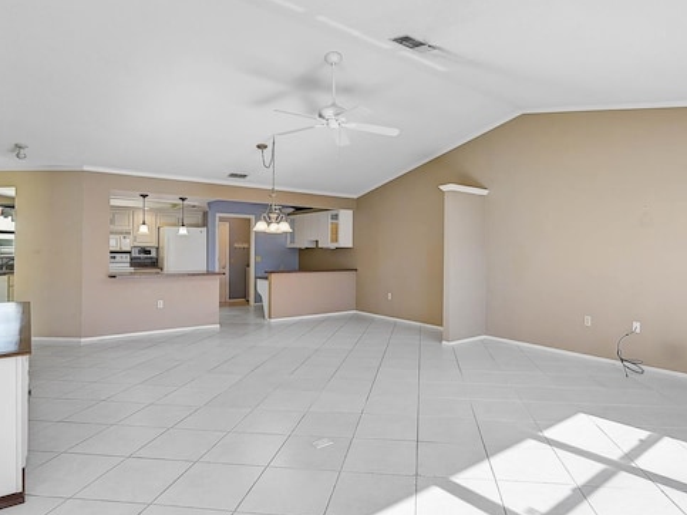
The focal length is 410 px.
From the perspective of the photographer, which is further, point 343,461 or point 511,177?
point 511,177

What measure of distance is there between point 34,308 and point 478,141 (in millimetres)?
6447

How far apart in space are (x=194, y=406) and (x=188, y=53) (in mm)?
2876

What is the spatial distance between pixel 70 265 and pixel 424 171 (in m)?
5.24

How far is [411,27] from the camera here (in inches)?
122

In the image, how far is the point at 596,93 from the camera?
4.06 meters

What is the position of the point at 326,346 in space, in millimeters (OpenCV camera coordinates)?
(-200, 1174, 5540)

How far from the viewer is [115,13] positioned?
2.98 metres

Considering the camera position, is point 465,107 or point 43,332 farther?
point 43,332

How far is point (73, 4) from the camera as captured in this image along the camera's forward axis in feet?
9.45

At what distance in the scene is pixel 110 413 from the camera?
338 cm

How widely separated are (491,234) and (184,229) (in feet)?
19.4

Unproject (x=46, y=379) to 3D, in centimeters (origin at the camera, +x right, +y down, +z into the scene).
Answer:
(-282, 116, 427)

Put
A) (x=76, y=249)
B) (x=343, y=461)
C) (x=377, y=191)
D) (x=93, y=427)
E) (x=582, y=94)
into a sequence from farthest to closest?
(x=377, y=191) → (x=76, y=249) → (x=582, y=94) → (x=93, y=427) → (x=343, y=461)

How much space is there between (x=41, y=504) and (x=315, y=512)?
1353mm

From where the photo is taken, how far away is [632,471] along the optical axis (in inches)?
90.5

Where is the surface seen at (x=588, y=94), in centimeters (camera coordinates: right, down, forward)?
(262, -174, 416)

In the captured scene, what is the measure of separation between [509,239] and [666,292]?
74.8 inches

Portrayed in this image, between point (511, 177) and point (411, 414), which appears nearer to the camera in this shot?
point (411, 414)

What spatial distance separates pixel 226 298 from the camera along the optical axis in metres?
9.89

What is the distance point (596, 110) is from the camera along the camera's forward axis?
4.57 m

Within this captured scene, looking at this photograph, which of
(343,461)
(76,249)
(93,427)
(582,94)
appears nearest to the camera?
(343,461)

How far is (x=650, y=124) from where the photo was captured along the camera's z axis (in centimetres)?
416
